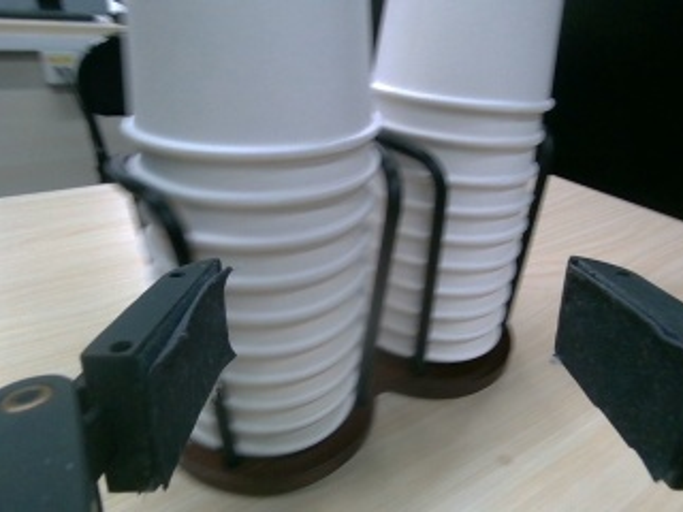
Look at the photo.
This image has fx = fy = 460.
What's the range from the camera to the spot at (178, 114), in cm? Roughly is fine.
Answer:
about 13 centimeters
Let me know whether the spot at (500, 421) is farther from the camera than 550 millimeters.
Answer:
nope
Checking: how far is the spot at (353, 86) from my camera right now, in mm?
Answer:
about 142 millimeters
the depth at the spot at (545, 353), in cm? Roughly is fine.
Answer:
about 28 centimeters
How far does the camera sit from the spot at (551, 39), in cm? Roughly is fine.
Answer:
about 20 centimeters
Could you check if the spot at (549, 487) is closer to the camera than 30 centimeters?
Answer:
yep
